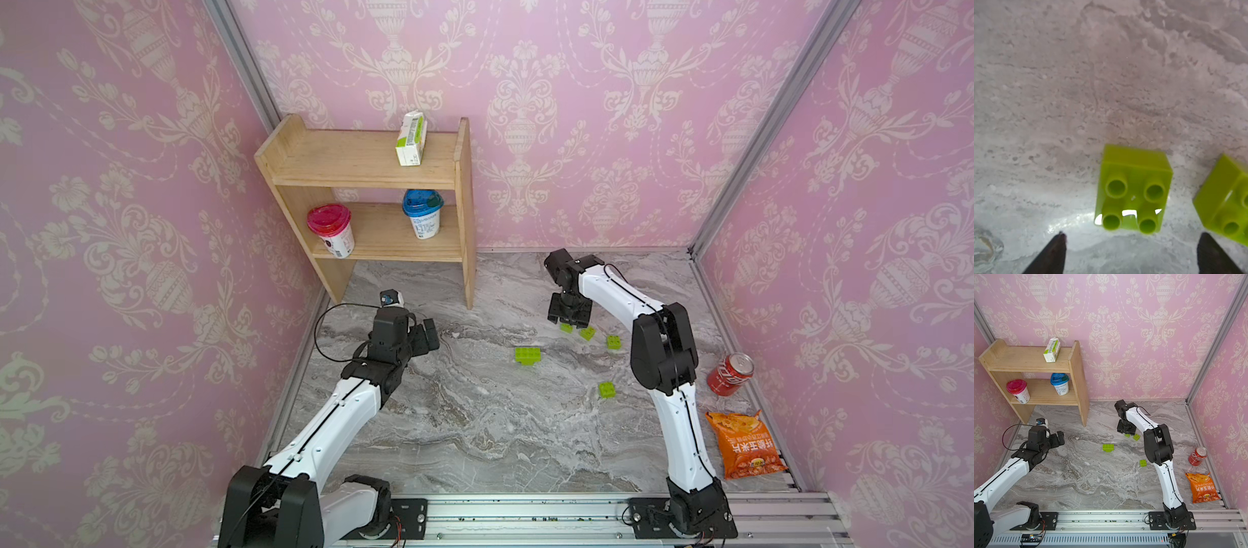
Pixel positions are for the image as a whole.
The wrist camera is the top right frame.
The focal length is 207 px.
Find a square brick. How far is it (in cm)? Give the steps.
Pixel: (1133, 188)
Endpoints: (1097, 185), (1168, 195)
Size in the image = sqrt((1168 - 1097)^2 + (195 - 185)^2) = 72 px
Physical size ≈ 3.1 cm
Depth = focal length * physical size / size in the image = 207 * 3.1 / 72 = 8.9 cm
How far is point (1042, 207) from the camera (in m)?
0.116
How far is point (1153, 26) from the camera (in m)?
0.091
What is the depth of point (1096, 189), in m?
0.113
